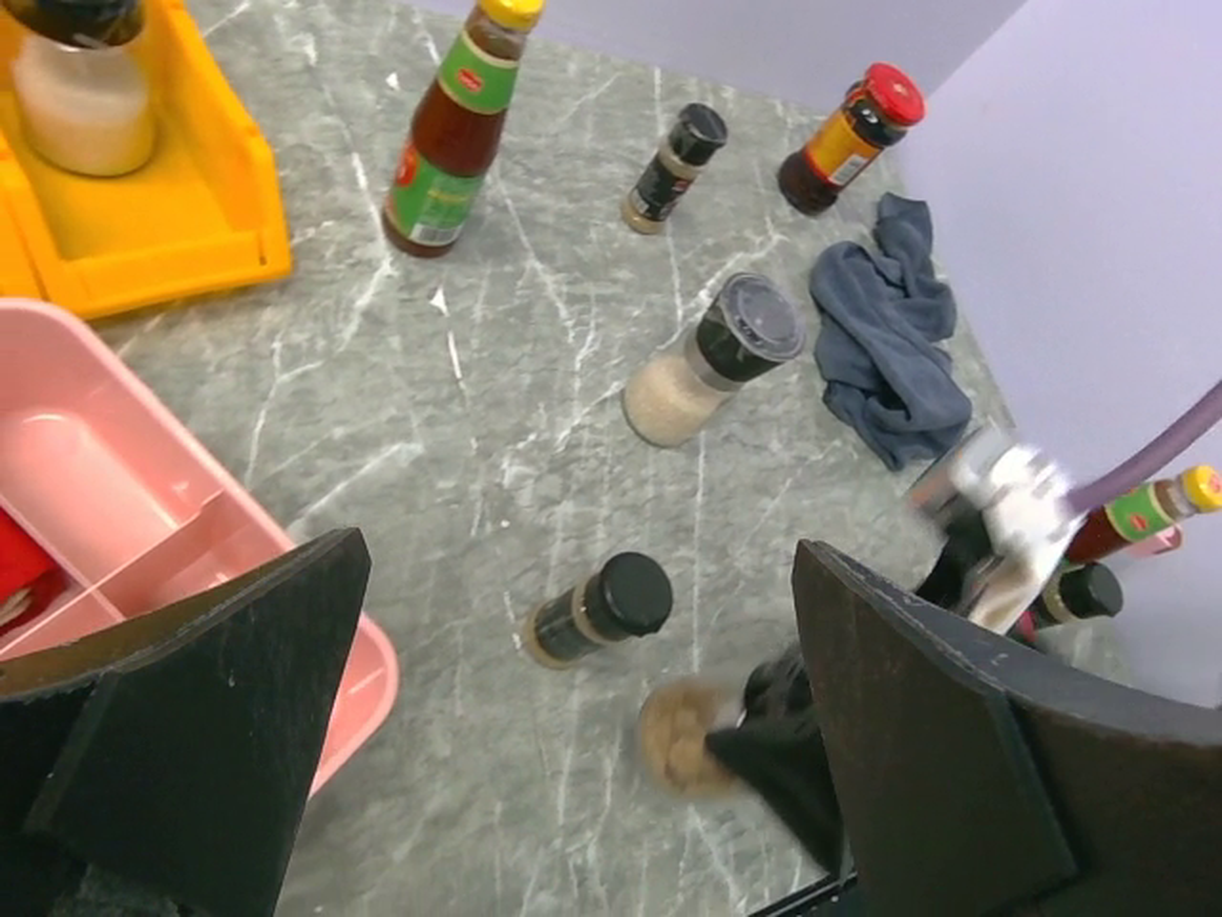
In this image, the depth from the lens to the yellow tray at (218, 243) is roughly 39.8 centimeters.
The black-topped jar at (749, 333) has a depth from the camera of 43.7 centimeters.
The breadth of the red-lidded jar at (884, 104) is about 5.5 centimeters.
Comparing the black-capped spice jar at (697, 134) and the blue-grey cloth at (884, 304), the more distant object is the blue-grey cloth.
